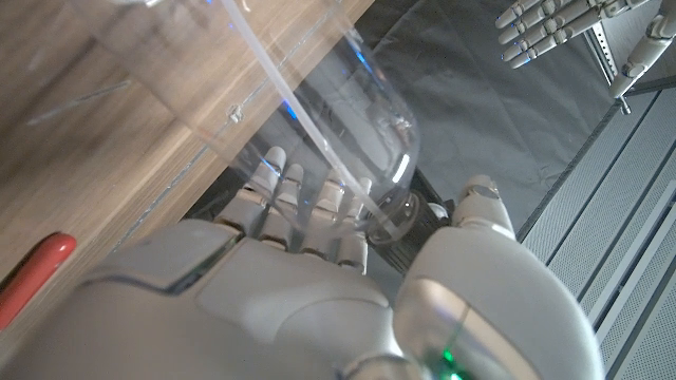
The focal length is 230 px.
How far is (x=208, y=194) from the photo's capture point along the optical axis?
533 millimetres

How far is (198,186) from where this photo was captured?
0.412m

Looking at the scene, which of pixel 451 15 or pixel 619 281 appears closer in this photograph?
pixel 451 15

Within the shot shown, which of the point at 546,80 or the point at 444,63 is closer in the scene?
the point at 444,63

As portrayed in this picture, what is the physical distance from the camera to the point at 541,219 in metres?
1.470

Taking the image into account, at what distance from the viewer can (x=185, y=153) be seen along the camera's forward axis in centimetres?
24.2

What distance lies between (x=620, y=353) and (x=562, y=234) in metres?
0.545

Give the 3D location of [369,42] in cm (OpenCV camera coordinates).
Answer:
(6.8, -36.4, 59.3)

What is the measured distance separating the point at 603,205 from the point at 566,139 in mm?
880

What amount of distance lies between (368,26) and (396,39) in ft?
0.267

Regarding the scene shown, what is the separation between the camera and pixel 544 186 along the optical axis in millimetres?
827

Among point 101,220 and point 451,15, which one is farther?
point 451,15

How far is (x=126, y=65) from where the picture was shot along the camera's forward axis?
99mm

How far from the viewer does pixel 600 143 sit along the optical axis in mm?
1500

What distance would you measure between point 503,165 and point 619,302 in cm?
98.3

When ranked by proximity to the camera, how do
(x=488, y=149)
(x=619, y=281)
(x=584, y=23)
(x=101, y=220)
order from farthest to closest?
(x=619, y=281) → (x=488, y=149) → (x=584, y=23) → (x=101, y=220)

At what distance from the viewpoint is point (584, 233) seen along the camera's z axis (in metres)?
1.300

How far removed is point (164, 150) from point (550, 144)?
3.481ft

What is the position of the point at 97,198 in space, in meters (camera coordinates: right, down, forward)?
(-0.168, 0.000, 0.161)

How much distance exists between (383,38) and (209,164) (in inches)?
20.19

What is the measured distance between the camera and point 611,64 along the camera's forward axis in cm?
82.3

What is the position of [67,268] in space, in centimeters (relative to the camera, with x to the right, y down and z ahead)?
(-23.4, 5.5, 20.0)

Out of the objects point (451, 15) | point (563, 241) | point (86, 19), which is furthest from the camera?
point (563, 241)
